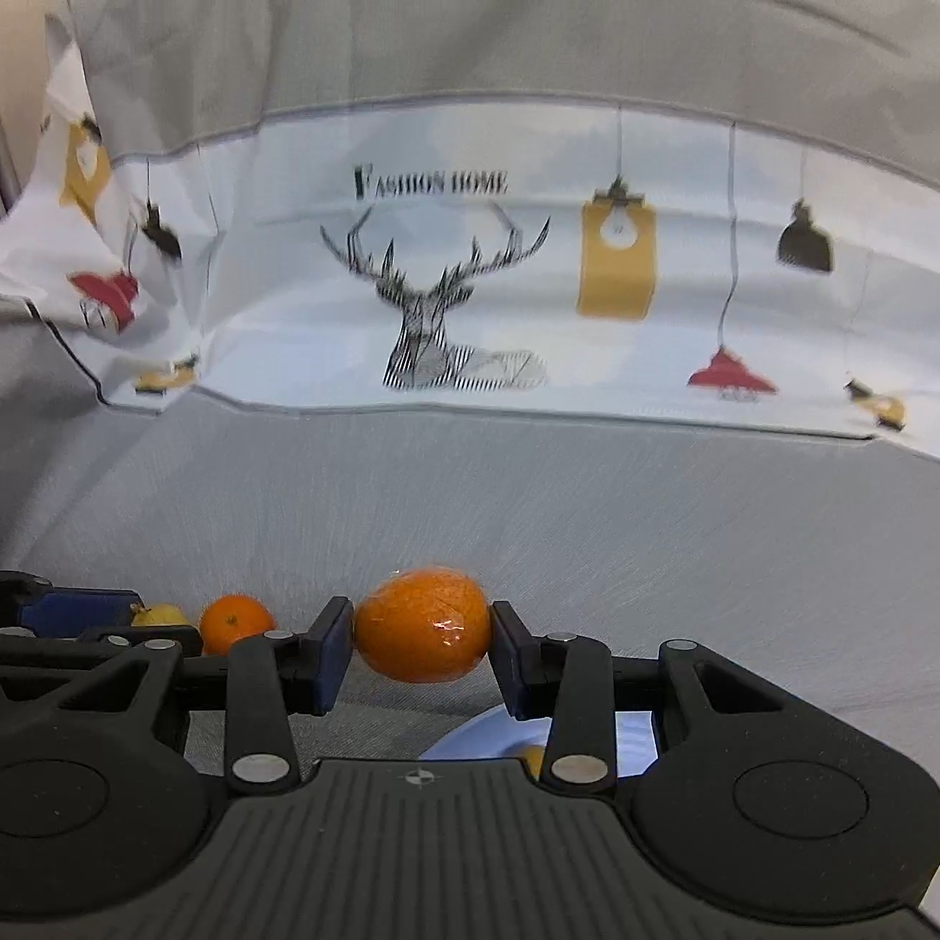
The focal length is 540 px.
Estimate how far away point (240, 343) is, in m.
0.44
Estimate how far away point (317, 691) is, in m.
0.10
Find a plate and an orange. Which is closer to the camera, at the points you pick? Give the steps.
Plate: at (492, 732), depth ≈ 20.9 cm
Orange: at (424, 627), depth ≈ 13.2 cm
Comparison: 13.2 < 20.9
Closer to the camera: orange
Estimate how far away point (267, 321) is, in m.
0.47
